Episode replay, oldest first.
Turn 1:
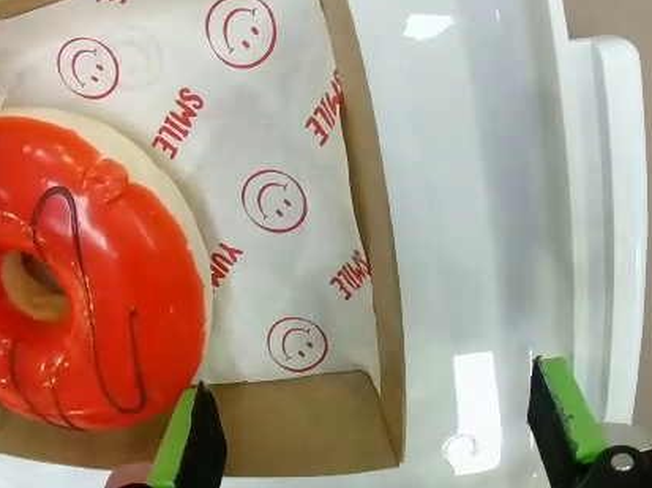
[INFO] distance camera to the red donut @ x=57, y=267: 12.2 cm
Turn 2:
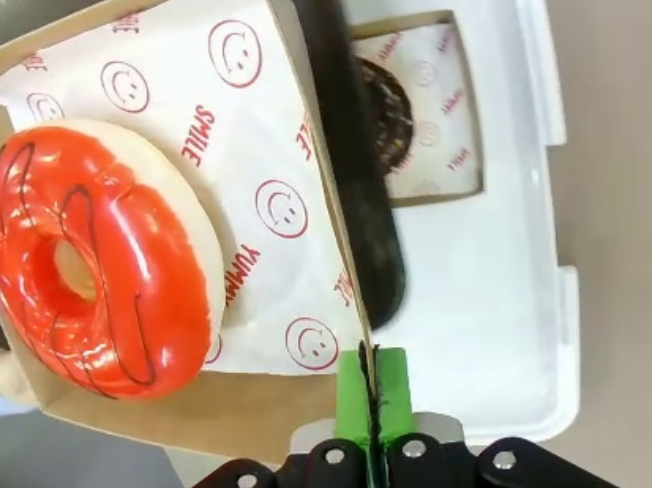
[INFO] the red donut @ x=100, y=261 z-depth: 14.0 cm
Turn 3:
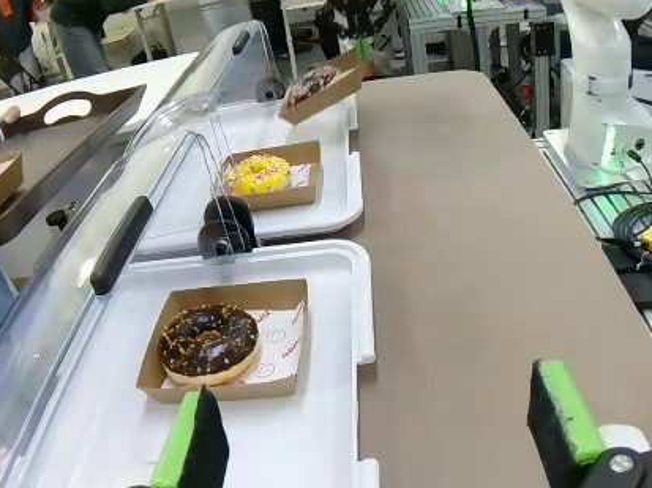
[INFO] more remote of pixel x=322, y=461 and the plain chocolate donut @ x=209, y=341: the plain chocolate donut @ x=209, y=341
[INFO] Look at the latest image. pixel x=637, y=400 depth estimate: 40.4 cm
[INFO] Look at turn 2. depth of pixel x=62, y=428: 224.1 cm
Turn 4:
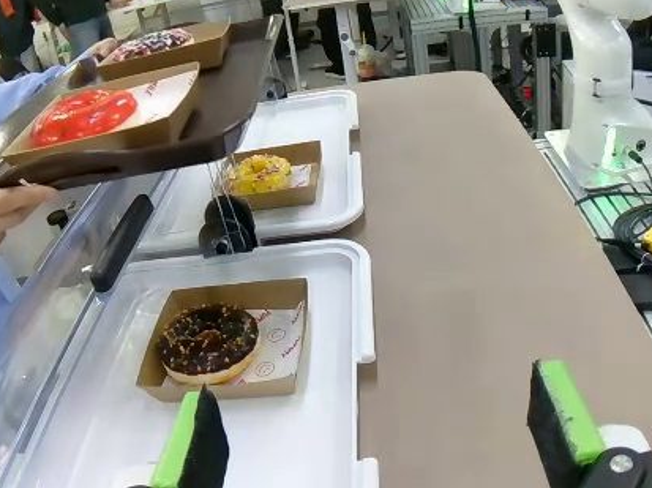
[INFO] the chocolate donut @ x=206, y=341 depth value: 49.8 cm
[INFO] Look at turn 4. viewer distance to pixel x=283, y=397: 46.4 cm
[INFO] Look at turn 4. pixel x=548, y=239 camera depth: 59.6 cm
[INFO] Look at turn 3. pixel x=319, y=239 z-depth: 66.4 cm
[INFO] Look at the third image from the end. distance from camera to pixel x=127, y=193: 13.4 cm
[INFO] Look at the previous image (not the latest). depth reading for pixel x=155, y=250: 66.1 cm
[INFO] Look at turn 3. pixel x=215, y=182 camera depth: 77.9 cm
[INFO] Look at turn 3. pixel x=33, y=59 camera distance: 383.5 cm
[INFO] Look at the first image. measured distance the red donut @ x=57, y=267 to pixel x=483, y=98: 10.9 cm
